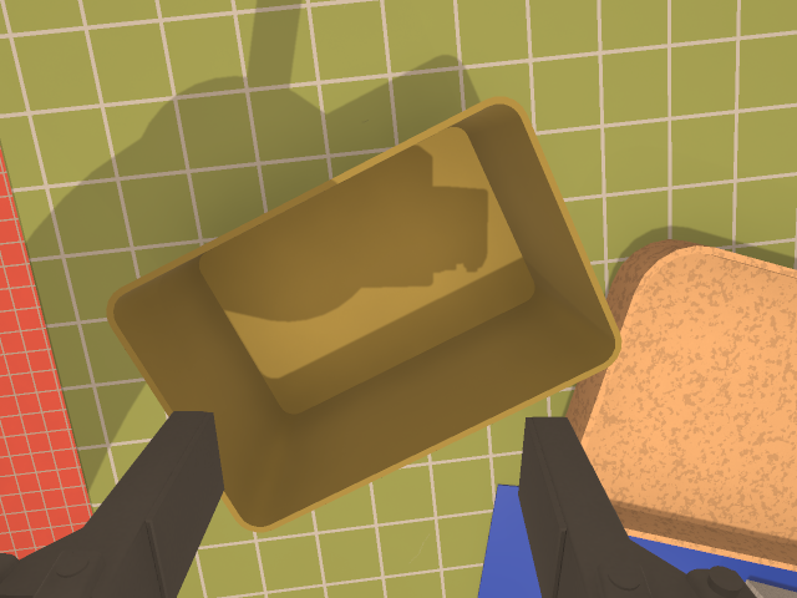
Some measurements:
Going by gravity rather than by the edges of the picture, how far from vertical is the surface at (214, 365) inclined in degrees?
0°.
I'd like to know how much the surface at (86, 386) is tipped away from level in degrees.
0°.
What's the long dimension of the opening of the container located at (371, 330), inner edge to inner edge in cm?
13.2 centimeters.
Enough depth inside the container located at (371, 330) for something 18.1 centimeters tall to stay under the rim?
No.
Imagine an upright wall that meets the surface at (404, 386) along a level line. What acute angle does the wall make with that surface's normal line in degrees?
90°.
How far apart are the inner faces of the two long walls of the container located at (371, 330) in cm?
8.6 centimeters.
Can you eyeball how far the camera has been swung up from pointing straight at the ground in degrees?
13°.
